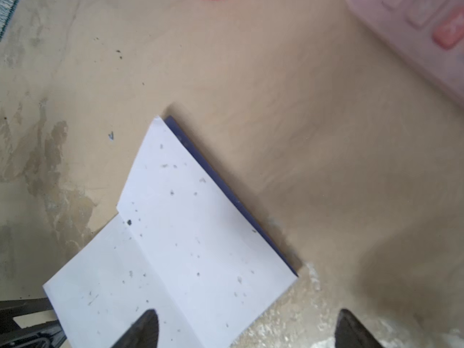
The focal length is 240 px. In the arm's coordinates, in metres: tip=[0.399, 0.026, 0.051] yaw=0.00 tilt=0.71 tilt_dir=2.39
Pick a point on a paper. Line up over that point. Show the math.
Paper: at (180, 257)
Where the gripper would land: (286, 293)
Offset right in the picture ~ -0.074 m
Offset up in the picture ~ 0.007 m
Picture right, in the arm's axes = (cos(yaw), sin(yaw)) = (cos(0.00), sin(0.00)) = (1.000, 0.000)
Picture up, in the arm's axes = (-sin(yaw), cos(yaw)) = (0.000, 1.000)
Move = offset right * picture right + offset up * picture up = -0.074 * (1.000, 0.000) + 0.007 * (0.000, 1.000) = (-0.074, 0.007) m
New position = tip + move = (0.399, 0.026) + (-0.074, 0.007) = (0.325, 0.033) m
Distance to move = sqrt((-0.074)**2 + 0.007**2) = 0.074 m
Lined up to begin with (within 0.02 m)? 0.074 >= 0.02, so no
